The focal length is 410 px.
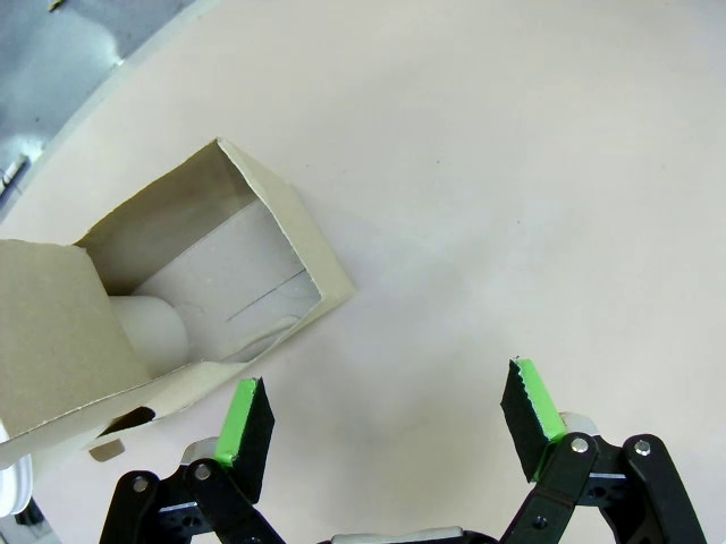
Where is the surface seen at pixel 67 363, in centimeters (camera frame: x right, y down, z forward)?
(-10.1, 2.9, 11.4)

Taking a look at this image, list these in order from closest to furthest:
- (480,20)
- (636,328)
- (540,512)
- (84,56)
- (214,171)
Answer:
(540,512) → (214,171) → (636,328) → (480,20) → (84,56)

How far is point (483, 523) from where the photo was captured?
219 mm

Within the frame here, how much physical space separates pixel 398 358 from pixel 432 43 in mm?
205

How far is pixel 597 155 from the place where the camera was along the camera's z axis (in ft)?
0.733

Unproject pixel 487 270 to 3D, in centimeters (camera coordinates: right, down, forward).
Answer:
(7.1, -0.4, 22.9)

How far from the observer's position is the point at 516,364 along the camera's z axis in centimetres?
12.9

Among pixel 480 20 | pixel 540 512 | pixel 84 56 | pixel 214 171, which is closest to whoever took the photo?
pixel 540 512

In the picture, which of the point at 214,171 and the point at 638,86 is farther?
the point at 638,86

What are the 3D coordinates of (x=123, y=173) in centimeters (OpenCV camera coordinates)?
(-18.1, -7.9, 26.8)

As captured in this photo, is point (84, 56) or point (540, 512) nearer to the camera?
point (540, 512)

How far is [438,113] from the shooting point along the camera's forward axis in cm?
23.9

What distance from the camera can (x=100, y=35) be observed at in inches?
53.21

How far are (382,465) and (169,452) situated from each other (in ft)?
0.489

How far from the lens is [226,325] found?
0.248m

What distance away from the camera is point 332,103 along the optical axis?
0.815 ft

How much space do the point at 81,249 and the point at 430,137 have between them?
0.673 ft

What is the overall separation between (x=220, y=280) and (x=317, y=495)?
15.0 cm

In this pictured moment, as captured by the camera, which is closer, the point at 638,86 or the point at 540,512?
the point at 540,512

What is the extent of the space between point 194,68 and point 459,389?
0.291m

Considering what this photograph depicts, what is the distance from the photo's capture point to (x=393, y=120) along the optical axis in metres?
0.242

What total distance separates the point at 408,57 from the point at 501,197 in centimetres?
11.2

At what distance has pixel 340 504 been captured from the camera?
0.760 ft
